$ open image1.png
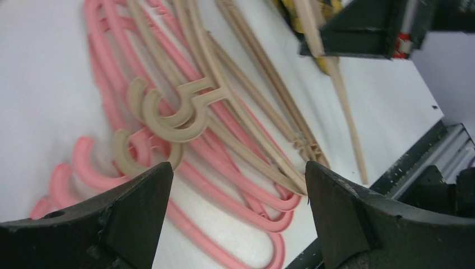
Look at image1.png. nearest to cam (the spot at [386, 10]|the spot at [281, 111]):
the spot at [386, 10]
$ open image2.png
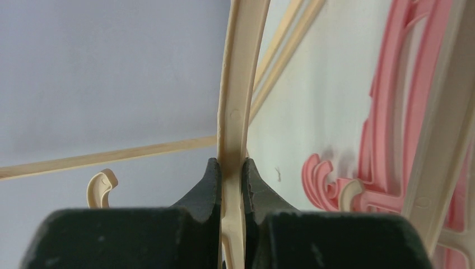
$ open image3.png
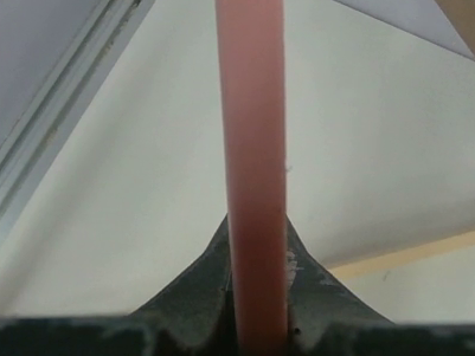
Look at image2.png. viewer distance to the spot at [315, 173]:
12.9 inches
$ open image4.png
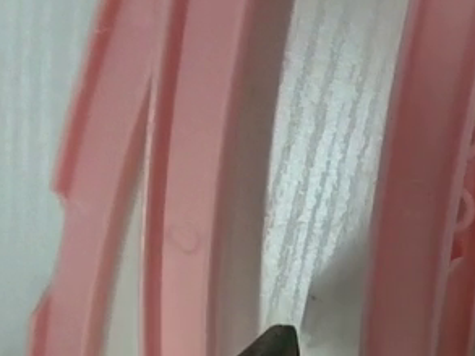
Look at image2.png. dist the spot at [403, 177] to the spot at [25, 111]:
28.3 inches
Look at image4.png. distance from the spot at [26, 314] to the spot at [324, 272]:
3.0 inches
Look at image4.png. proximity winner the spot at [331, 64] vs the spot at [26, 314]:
the spot at [331, 64]
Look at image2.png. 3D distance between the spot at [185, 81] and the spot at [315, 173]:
18.0 inches
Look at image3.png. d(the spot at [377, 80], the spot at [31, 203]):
14.3 inches
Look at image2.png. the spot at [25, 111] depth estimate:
21.5 inches
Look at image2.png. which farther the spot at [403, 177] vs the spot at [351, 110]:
the spot at [351, 110]
